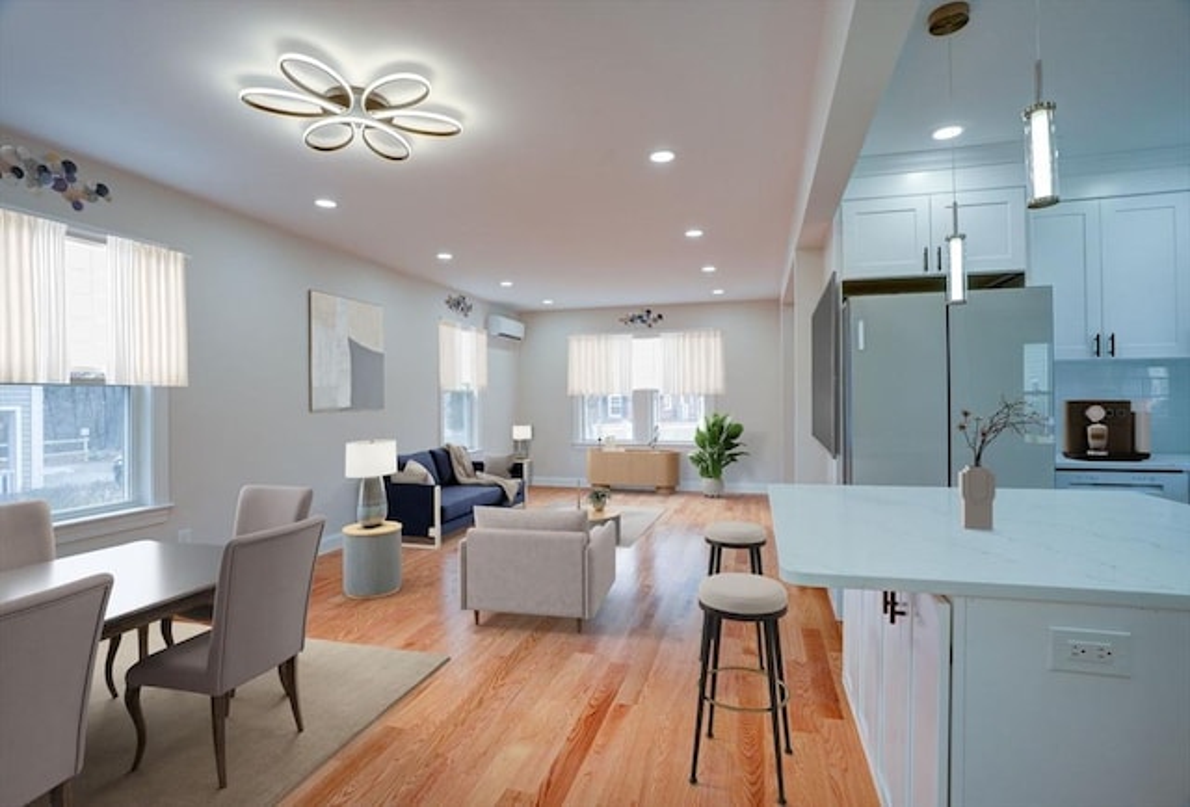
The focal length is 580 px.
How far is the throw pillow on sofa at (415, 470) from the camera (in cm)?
549.6
